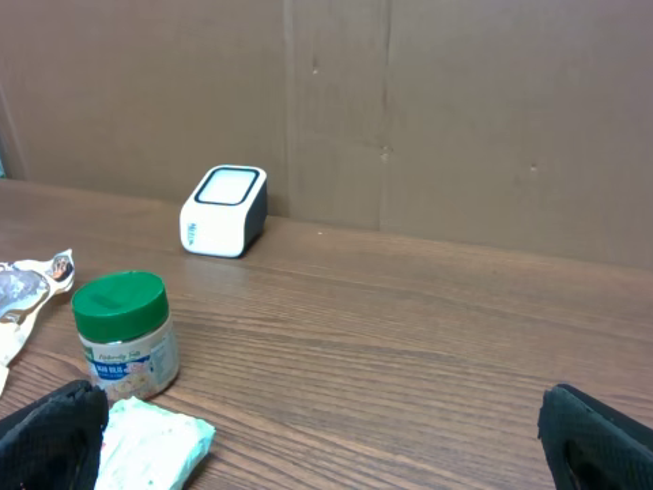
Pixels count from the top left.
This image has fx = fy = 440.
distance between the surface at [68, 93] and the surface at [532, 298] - 33 inches.
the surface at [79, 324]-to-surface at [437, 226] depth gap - 12 inches.
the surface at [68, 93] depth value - 32 inches.
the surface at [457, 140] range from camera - 22 inches.
